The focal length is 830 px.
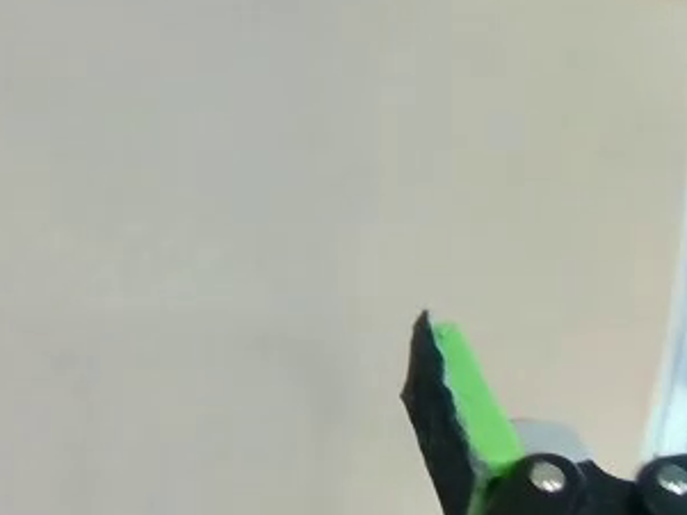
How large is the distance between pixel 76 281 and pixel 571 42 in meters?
0.222

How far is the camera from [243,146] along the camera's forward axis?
31.2 cm

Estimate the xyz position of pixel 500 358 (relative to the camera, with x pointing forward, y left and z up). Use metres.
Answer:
(0.349, -0.068, -0.044)

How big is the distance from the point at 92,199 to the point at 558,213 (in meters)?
0.189

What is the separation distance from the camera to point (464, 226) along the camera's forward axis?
1.095ft

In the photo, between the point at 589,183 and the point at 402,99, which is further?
the point at 589,183

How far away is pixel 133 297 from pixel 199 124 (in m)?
0.073

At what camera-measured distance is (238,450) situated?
336mm

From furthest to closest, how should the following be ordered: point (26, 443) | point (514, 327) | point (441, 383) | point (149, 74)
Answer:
point (514, 327), point (26, 443), point (149, 74), point (441, 383)

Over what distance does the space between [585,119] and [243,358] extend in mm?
171

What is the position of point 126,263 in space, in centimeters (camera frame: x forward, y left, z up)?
(31.3, 8.3, -0.3)

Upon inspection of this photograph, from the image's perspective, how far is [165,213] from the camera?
12.27 inches

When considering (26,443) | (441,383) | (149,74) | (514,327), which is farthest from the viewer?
(514,327)

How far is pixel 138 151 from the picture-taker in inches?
12.01

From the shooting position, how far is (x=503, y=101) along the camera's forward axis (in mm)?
327

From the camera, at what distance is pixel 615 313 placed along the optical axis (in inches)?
13.97

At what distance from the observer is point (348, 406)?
0.341 m

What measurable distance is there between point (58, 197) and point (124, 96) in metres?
0.047

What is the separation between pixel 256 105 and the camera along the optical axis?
1.016 ft

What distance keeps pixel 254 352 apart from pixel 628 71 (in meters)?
0.195

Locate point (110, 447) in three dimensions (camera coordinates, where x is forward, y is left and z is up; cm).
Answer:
(32.7, 9.3, -8.0)

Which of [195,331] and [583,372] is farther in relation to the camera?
[583,372]

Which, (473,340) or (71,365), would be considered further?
(473,340)
